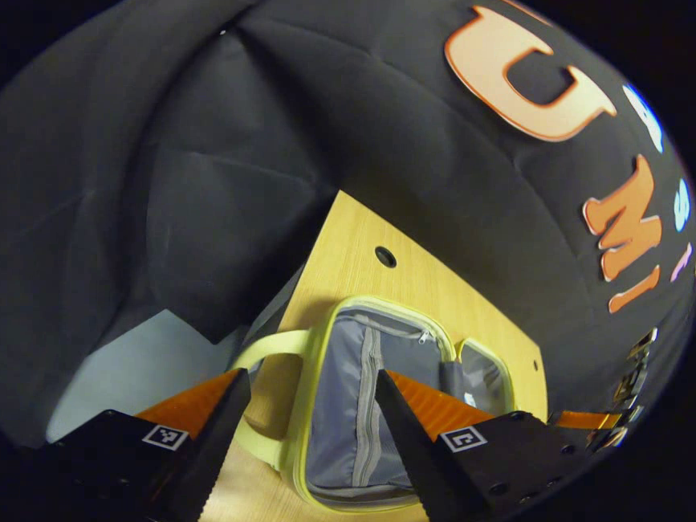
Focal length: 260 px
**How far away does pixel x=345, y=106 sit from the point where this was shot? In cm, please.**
40.6

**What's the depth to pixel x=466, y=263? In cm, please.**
65.0

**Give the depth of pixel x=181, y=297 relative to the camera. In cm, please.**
71.9

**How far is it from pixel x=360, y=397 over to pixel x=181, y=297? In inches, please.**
29.1

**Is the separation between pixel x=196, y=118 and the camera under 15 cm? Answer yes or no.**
No.

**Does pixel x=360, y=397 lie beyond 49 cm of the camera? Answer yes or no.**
No.

